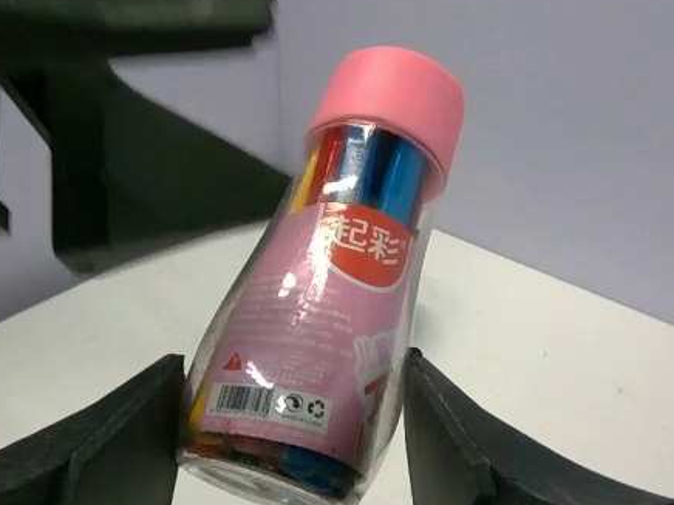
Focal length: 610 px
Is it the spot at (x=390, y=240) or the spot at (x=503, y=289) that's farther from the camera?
spot at (x=503, y=289)

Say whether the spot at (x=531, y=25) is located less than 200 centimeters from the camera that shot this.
Yes.

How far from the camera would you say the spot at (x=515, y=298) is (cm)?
74.1

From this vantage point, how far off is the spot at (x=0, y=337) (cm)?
66.1

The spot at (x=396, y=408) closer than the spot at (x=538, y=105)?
Yes.

